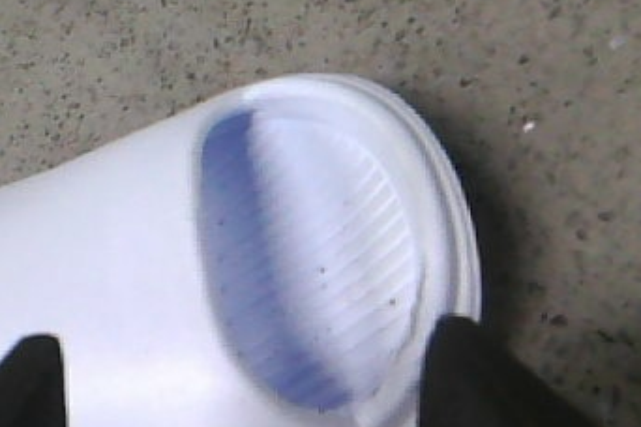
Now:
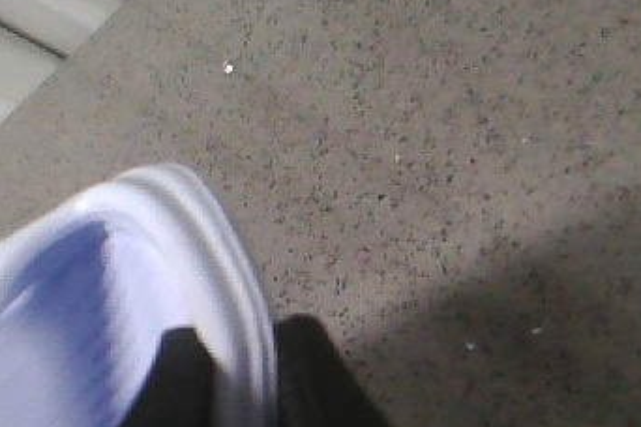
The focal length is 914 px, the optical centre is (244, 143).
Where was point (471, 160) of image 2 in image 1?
out of view
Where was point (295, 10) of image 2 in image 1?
out of view
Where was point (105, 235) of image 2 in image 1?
moved
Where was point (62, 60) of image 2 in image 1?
out of view
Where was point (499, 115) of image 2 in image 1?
out of view
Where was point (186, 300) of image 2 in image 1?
moved
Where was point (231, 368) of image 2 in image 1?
on the gripper
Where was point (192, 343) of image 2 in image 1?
on the gripper
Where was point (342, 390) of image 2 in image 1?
on the gripper
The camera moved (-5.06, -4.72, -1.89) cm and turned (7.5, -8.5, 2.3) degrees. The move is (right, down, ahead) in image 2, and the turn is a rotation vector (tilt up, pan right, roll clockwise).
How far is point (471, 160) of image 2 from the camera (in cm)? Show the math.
Match in image 1: out of view, so can't triangulate
Depth ≈ 32.5 cm
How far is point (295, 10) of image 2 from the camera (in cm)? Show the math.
Match in image 1: out of view, so can't triangulate
Depth ≈ 45.3 cm
